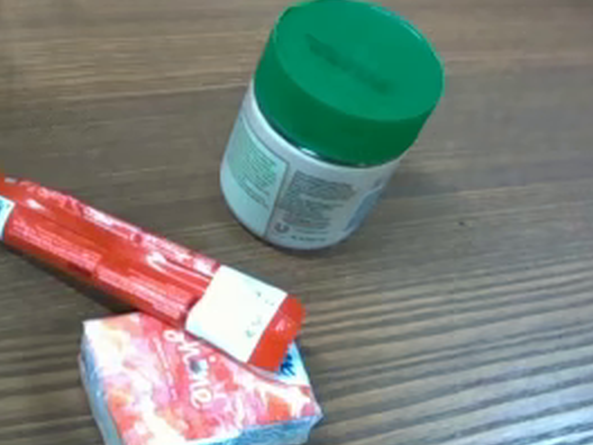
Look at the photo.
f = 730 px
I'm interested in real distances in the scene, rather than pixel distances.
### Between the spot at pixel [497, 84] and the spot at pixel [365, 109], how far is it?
Approx. 20.1 cm

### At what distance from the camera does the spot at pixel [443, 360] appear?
Approx. 31.2 cm

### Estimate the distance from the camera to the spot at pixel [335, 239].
Approx. 32.0 cm

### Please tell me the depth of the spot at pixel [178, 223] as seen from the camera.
Approx. 31.0 cm

